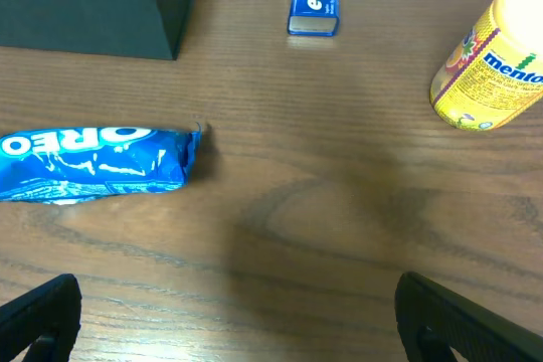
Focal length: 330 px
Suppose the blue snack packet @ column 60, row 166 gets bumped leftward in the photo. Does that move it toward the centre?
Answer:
no
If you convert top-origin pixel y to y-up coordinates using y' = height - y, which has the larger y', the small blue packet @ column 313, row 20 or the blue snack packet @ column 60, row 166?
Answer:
the small blue packet
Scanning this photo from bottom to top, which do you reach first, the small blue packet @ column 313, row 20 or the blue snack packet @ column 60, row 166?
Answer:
the blue snack packet
